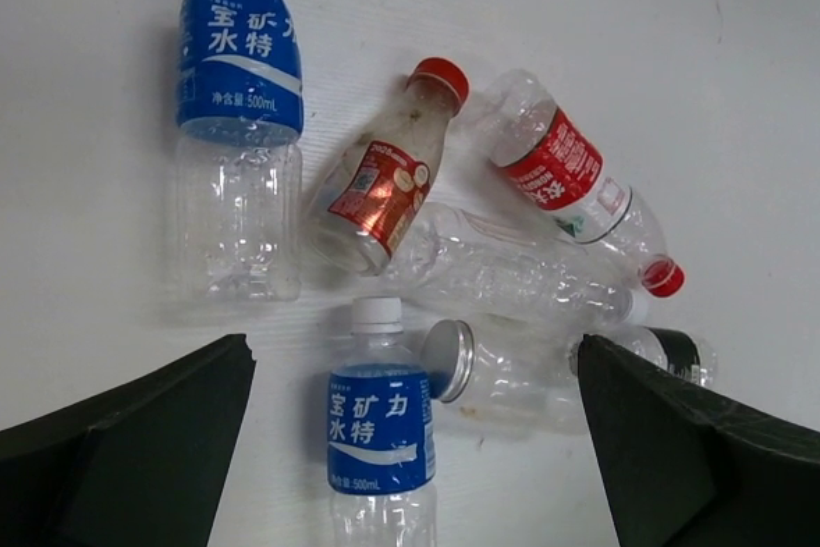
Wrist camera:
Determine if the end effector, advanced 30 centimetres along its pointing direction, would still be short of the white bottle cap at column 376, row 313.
no
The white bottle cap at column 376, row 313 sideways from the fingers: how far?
left 2.8 centimetres
